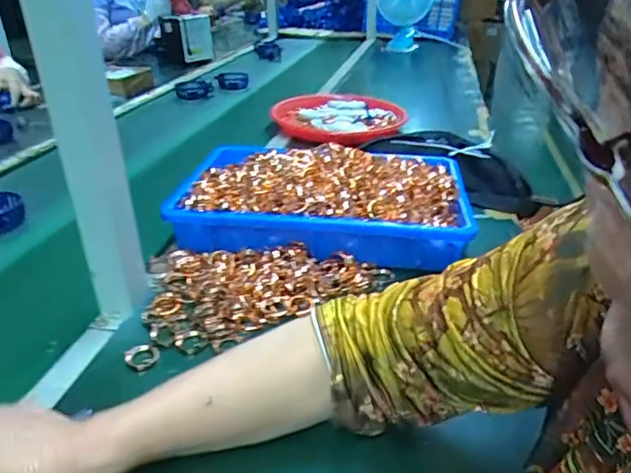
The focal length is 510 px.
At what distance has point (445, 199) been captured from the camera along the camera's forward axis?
0.639 m

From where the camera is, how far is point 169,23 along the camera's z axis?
159.1 centimetres

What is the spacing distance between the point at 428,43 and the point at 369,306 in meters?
2.128

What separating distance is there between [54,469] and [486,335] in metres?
0.273

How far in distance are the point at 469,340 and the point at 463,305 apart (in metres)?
0.020

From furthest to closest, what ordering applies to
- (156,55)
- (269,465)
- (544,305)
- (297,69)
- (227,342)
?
(297,69), (156,55), (227,342), (269,465), (544,305)

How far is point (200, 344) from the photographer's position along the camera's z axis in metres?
0.475

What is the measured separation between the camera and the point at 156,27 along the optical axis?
1.626 meters

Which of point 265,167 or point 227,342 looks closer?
point 227,342

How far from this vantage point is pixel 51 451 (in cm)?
31.6

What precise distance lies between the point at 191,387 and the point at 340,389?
0.102 metres

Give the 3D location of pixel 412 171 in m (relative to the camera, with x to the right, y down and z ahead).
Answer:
(0.128, -0.085, 0.668)

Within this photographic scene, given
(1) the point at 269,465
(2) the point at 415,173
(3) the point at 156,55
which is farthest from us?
(3) the point at 156,55

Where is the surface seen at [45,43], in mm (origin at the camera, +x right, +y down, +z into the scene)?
(-221, -158, 417)

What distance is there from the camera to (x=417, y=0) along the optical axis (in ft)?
6.437

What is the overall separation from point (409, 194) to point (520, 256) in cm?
35.2

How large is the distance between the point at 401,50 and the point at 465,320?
1940 millimetres

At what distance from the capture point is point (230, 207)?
59.4 centimetres

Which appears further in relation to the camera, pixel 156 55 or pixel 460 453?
pixel 156 55

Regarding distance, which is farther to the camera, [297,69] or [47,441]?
[297,69]

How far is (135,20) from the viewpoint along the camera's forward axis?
1547 mm

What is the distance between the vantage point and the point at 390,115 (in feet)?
3.561

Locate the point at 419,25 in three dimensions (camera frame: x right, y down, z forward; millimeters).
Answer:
(445, -898, 2167)
